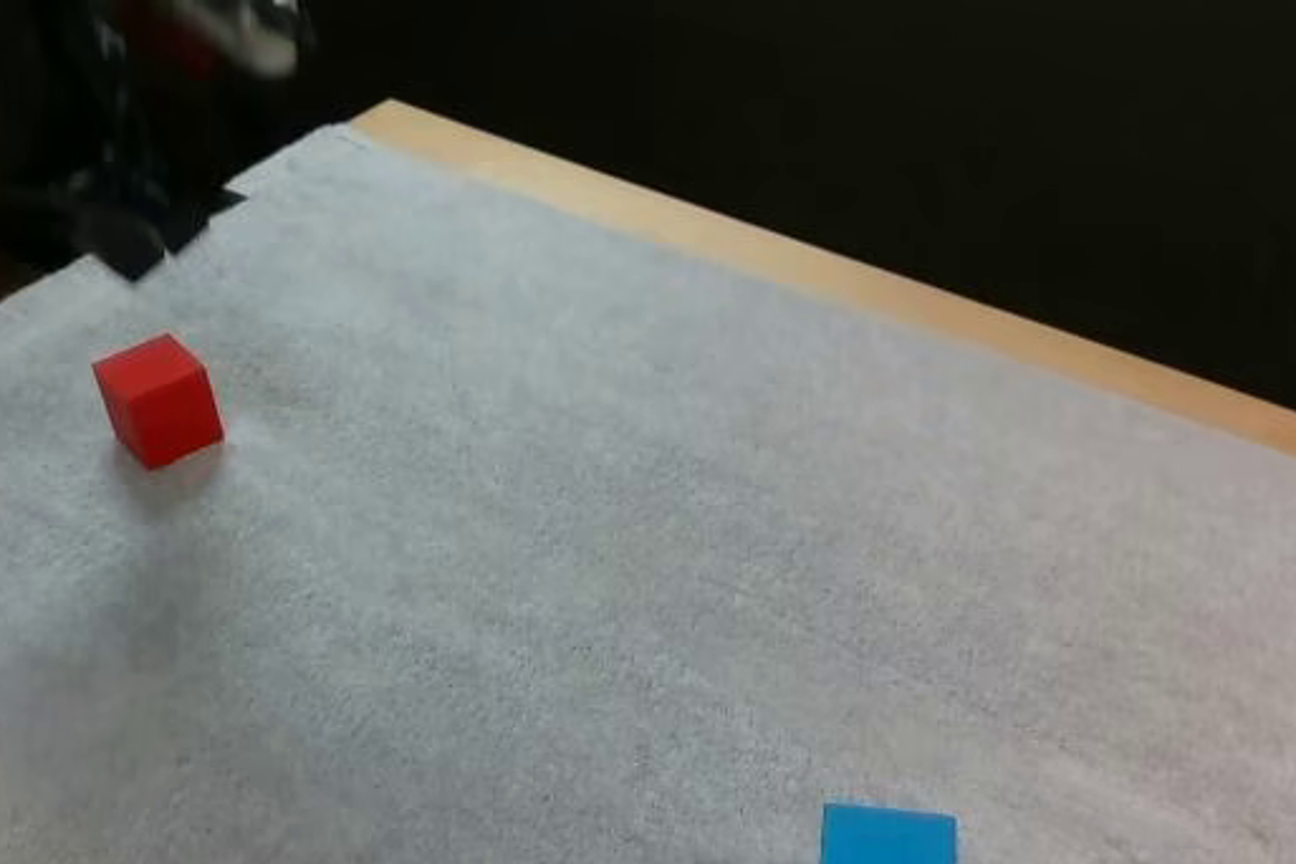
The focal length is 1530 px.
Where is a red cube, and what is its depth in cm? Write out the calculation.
Position in the image: (152, 385)
Edge pixels: (138, 348), (183, 455)
Apparent size = sqrt((183 - 138)^2 + (455 - 348)^2) = 116 px
Real size: about 5.1 cm
Distance from the camera = focal length * real size / apparent size = 1530 * 5.1 / 116 = 67.3 cm
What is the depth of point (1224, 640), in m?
0.571
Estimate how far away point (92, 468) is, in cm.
70.6
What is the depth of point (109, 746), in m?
0.580
